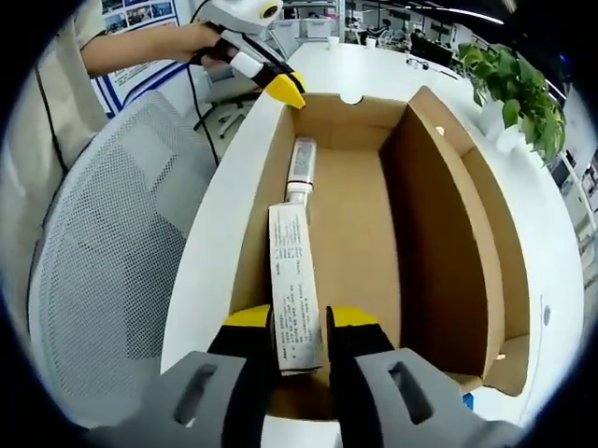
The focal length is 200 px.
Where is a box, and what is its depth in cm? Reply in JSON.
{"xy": [416, 246], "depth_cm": 17.1}
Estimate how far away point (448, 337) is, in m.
0.094
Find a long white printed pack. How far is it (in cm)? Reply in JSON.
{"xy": [297, 331], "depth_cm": 10.1}
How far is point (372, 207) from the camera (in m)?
0.214
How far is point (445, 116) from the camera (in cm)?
19.2
